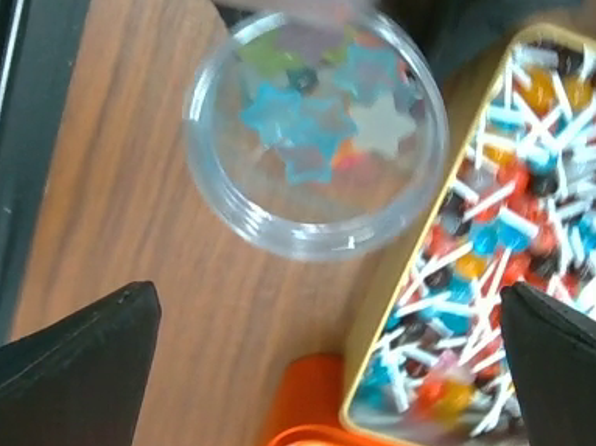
Question: How far are the surface at (371, 418) and the surface at (240, 403) from each other (cm)?
Answer: 8.7

Question: Work out how far the surface at (562, 314) is from the camera's viewpoint. Measure in cm.
Answer: 11.4

Question: Find the depth of the surface at (162, 260). Measure in cm.
Answer: 30.9

Question: I need to know which of the surface at (371, 418) and the surface at (240, 403) is farther from the camera.
Answer: surface at (240, 403)

